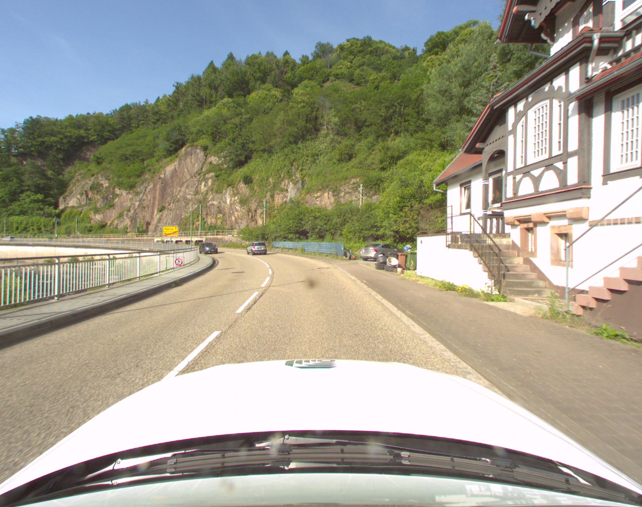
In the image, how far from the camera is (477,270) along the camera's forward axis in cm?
908

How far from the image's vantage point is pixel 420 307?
6816 mm

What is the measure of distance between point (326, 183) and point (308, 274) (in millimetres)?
43821

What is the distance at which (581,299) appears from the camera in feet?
18.5

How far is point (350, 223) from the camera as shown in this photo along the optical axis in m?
35.1

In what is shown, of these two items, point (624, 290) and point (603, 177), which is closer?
point (624, 290)

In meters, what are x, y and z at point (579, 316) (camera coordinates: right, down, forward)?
(4.60, 1.10, 5.79)

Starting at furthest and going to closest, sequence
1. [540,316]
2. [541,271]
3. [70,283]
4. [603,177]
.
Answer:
[70,283] → [541,271] → [603,177] → [540,316]

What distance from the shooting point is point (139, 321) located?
6524mm

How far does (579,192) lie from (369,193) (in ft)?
149

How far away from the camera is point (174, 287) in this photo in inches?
488

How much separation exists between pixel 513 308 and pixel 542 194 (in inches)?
117

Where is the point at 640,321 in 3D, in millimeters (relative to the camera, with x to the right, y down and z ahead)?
(4638, 968, 4773)

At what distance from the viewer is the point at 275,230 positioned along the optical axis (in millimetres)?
44926

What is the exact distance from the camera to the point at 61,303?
25.1 ft

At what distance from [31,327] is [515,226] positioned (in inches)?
462

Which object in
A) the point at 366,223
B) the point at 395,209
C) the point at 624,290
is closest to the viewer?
the point at 624,290

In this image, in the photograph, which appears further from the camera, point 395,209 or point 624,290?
point 395,209

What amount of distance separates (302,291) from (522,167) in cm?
700

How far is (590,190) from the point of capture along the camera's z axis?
21.6 ft

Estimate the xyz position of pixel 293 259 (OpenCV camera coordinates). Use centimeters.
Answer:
(-245, 53, 2681)

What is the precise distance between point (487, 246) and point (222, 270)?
50.4 feet

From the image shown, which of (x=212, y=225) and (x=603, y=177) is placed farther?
(x=212, y=225)
